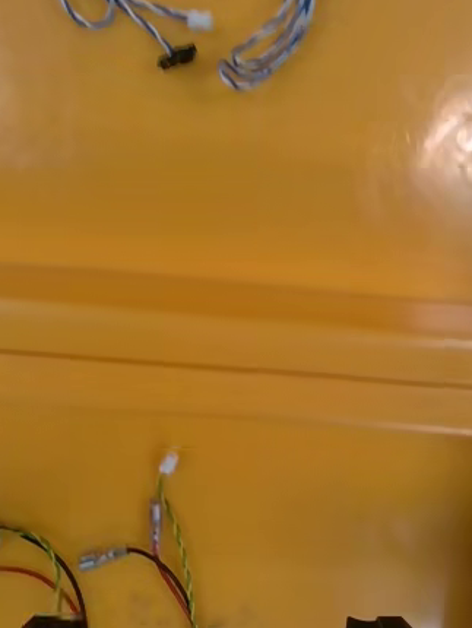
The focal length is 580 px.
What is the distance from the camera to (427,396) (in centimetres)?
17.3

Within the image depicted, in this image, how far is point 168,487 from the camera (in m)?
0.234

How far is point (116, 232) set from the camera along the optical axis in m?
0.221

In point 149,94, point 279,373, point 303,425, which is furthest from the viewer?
point 303,425

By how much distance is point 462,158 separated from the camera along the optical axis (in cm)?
22.9

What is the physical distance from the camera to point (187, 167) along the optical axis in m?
0.220

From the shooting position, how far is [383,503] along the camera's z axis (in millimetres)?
245

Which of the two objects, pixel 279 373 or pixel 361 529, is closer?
pixel 279 373

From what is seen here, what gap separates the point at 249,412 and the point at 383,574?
133 millimetres

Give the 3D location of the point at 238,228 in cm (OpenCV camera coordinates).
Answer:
(0.1, -3.2, 22.4)

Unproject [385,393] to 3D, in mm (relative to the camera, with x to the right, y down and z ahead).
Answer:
(44, 24, 172)

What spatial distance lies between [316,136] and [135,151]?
6.8 cm

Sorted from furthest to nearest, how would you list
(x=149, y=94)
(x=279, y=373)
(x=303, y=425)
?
(x=303, y=425), (x=149, y=94), (x=279, y=373)

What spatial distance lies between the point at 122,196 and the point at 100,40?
0.055 m

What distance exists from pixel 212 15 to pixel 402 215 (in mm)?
102

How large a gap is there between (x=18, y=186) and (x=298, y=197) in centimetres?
10.5

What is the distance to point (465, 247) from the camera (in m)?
0.234

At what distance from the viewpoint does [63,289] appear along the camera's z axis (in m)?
0.187

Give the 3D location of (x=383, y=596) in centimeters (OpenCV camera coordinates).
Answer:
(6.6, 12.7, 25.0)

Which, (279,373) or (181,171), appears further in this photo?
(181,171)

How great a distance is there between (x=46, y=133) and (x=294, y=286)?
0.109 metres

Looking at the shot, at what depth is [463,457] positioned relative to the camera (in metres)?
0.246

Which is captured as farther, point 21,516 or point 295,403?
point 21,516
